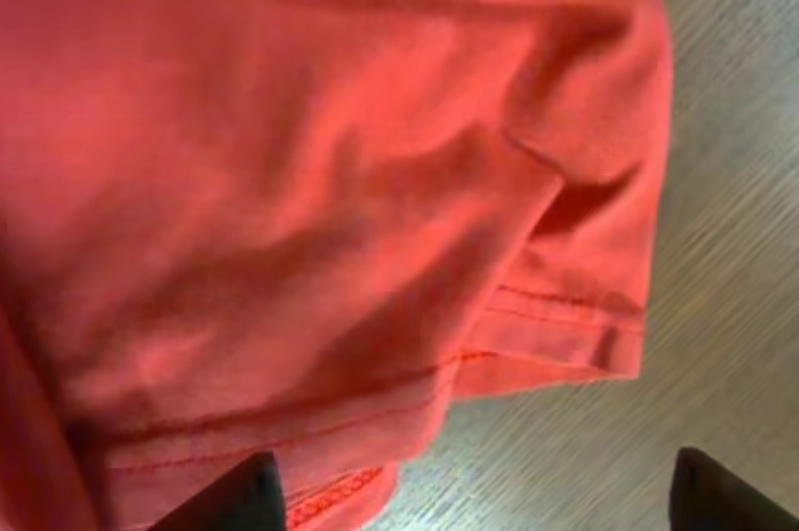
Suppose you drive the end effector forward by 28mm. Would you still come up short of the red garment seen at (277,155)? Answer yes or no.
yes
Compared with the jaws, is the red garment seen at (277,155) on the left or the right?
left
